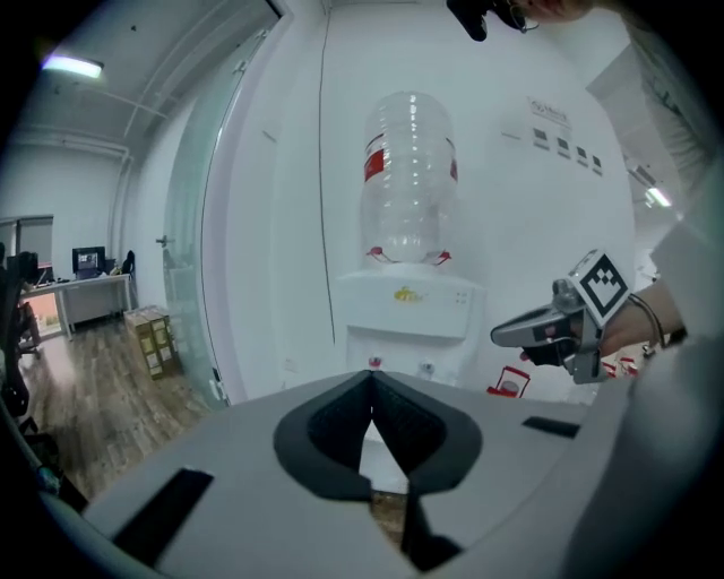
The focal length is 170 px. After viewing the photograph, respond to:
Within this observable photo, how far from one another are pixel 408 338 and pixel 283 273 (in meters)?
0.570

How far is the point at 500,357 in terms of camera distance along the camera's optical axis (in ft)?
1.817

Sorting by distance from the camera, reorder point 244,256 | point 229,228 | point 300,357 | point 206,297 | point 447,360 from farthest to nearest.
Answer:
point 300,357
point 244,256
point 229,228
point 206,297
point 447,360

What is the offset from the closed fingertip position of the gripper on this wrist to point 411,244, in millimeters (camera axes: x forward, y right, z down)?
(275, 100, -155)

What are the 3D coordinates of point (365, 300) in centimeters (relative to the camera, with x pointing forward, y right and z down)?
(33.0, 0.2, 2.3)

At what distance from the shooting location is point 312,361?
71.8 cm

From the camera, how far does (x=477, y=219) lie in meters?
0.507

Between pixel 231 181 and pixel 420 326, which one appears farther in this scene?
pixel 231 181

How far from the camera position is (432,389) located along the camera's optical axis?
2.97 inches

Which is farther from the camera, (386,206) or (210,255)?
(210,255)

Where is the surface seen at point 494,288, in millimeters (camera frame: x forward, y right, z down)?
(529, 468, 3)

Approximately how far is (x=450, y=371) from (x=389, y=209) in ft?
1.267

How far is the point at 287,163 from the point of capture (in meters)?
0.598

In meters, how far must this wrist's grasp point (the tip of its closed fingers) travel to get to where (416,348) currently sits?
0.277

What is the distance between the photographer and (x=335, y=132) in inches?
21.34

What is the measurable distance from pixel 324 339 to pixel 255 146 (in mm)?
847

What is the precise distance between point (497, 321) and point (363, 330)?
52.9cm

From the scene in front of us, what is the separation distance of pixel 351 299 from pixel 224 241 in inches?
19.82

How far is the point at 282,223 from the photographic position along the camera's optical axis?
64.4 centimetres

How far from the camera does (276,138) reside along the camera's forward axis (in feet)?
1.892

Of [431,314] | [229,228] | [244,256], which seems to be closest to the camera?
[431,314]

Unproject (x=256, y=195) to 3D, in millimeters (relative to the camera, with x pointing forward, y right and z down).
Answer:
(567, -433, -373)

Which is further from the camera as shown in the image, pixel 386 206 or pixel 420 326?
pixel 386 206

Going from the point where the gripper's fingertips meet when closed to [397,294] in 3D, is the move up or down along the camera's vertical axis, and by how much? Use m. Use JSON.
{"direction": "up", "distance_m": 0.041}

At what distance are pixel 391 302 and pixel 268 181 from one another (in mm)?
732

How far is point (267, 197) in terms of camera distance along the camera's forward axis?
2.041 feet

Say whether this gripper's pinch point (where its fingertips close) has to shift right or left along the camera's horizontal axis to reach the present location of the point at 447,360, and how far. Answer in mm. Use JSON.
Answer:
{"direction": "right", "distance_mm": 173}
